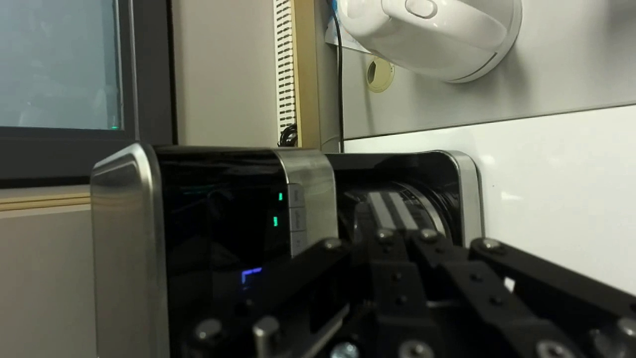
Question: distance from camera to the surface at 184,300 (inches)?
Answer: 8.2 inches

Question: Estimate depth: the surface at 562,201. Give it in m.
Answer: 0.365 metres

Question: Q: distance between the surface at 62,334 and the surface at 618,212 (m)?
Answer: 0.623 metres

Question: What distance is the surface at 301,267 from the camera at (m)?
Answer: 0.109 metres

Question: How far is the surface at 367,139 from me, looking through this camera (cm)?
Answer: 57.0 centimetres

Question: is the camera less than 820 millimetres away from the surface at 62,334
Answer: yes

